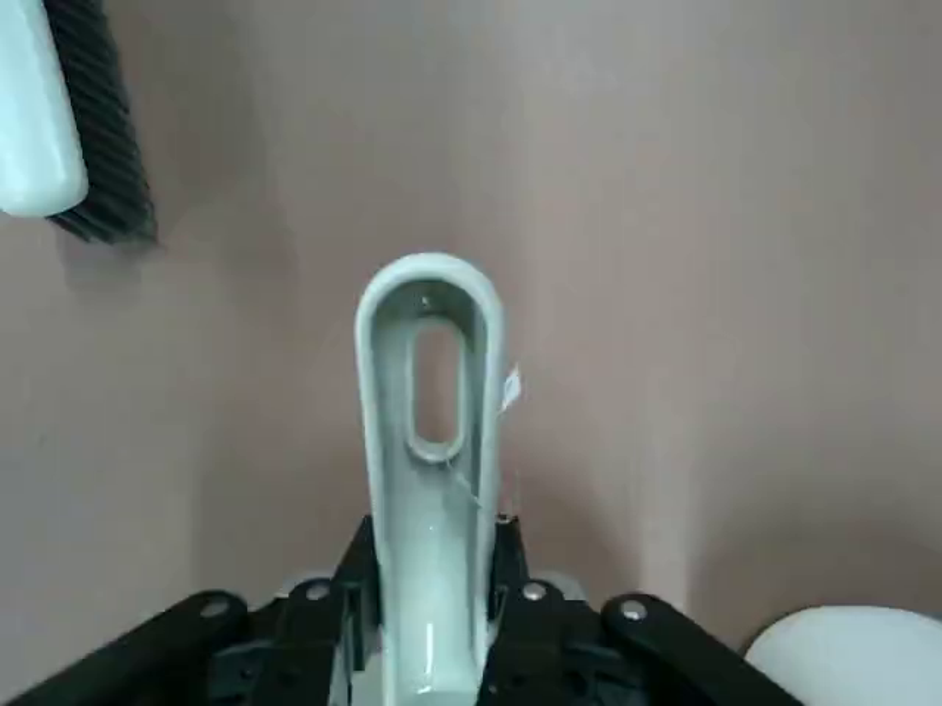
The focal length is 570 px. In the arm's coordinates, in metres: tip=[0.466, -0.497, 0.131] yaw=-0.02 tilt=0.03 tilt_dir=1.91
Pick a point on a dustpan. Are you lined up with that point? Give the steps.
Dustpan: at (430, 559)
Spot straight below the gripper: (443, 546)
Gap right in the picture ≈ -0.002 m
Gap up in the picture ≈ 0.002 m
Picture right, in the arm's axes = (cos(yaw), sin(yaw)) = (cos(-0.02), sin(-0.02)) = (1.000, -0.020)
Picture up, in the arm's axes = (-sin(yaw), cos(yaw)) = (0.020, 1.000)
Move = gap right × picture right + gap up × picture up = -0.002 × (1.000, -0.020) + 0.002 × (0.020, 1.000) = (-0.002, 0.002) m
Target = tip + move = (0.466, -0.497) + (-0.002, 0.002) = (0.464, -0.495) m
Length of the move = √((-0.002)² + 0.002²) = 0.003 m
Lined up (within 0.02 m)? 0.003 < 0.02, so yes
